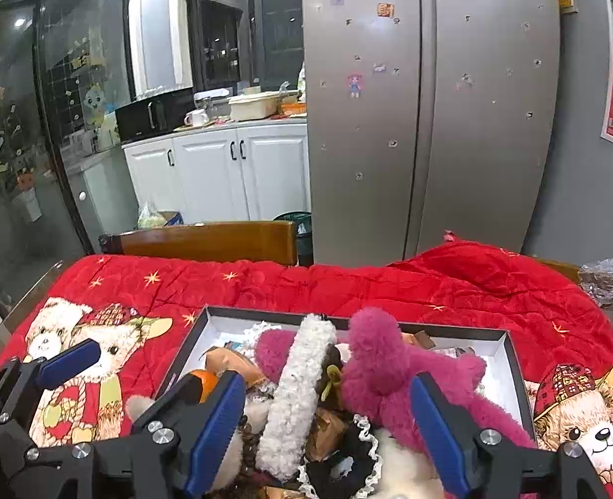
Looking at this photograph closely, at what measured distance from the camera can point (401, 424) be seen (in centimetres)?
14.7

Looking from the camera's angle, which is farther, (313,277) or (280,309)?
(313,277)

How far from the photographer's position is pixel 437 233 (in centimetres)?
113.3

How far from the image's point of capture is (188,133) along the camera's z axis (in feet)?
5.212

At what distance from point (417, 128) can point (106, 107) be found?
200.8 centimetres

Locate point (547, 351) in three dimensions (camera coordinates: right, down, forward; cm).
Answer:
(26.4, 10.2, 24.1)

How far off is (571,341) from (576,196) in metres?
0.810

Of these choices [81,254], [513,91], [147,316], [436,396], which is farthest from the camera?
[81,254]

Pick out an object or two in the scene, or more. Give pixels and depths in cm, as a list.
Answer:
- dark box [510, 348]: 22.9 cm
- fuzzy pink plush toy [382, 362]: 14.8 cm
- long curly white headband [295, 397]: 18.1 cm
- red blanket [431, 288]: 35.6 cm

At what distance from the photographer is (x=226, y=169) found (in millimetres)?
1667

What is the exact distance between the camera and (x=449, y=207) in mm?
1063

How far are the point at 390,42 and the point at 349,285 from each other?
2.899 feet

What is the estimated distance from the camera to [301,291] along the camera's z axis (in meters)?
0.371

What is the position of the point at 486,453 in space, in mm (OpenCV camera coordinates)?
(49, 53, 58)

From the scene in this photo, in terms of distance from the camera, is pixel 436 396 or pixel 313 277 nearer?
pixel 436 396

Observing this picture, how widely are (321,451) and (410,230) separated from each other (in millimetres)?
1103

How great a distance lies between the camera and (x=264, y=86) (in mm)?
1778

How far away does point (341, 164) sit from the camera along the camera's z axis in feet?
3.617
